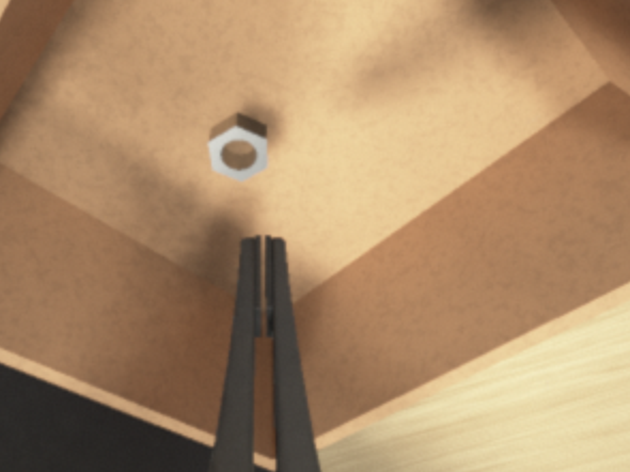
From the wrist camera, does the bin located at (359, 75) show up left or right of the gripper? right
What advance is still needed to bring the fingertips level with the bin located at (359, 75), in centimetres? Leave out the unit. 5.2
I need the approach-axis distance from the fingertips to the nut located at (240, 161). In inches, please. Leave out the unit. 1.9
